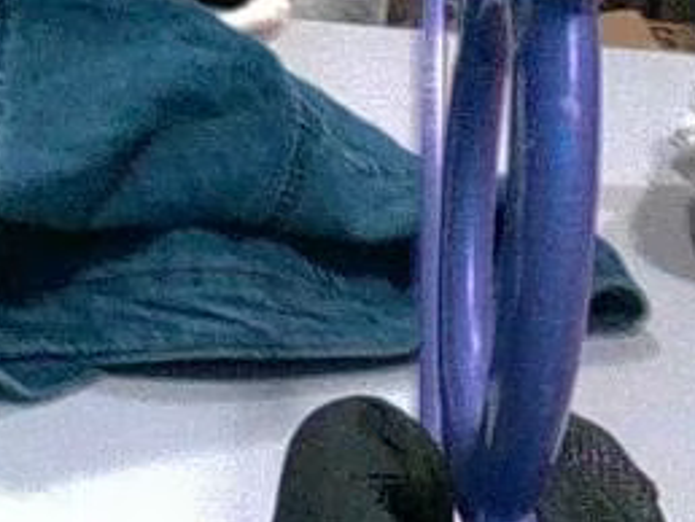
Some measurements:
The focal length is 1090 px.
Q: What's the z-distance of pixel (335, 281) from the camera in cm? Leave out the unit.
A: 40.1
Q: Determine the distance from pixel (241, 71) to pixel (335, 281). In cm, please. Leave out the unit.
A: 8.3
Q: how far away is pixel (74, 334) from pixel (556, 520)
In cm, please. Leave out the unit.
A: 31.3
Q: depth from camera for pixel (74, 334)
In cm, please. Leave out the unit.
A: 36.7
